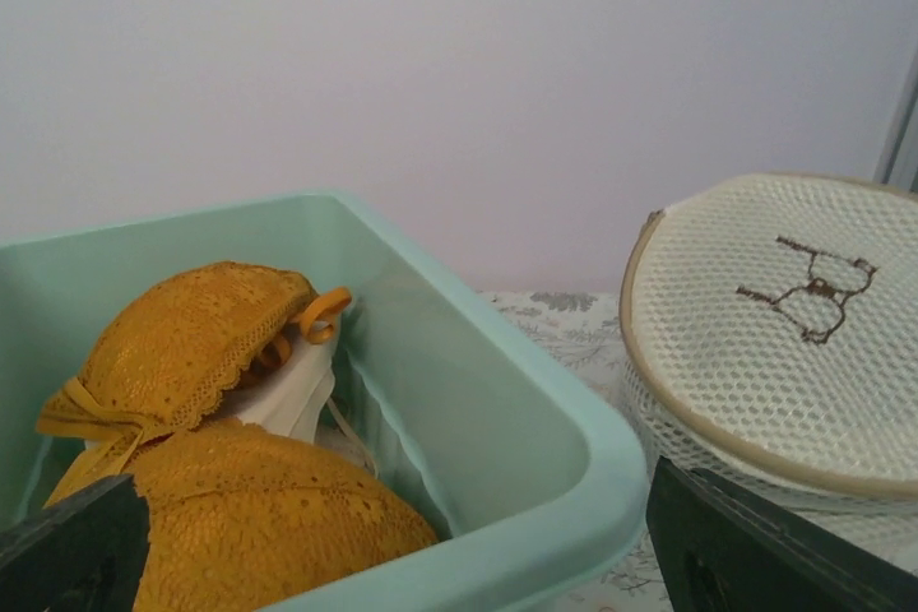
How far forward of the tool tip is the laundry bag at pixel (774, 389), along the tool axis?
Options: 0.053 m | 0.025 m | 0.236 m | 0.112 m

0.112 m

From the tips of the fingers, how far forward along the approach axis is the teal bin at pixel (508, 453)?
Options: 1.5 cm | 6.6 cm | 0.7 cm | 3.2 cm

6.6 cm

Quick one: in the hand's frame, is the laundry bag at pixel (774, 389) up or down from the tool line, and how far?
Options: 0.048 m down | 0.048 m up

0.048 m down

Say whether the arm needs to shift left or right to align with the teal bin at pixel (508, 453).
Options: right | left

right

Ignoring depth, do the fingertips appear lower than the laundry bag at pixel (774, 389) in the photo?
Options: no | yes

yes

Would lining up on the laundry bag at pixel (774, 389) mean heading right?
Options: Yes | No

Yes

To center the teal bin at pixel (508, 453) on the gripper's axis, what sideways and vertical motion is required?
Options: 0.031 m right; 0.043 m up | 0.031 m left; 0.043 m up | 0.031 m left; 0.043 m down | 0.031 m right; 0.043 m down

0.031 m right; 0.043 m down

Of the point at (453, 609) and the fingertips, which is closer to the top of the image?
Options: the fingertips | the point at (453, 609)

the fingertips

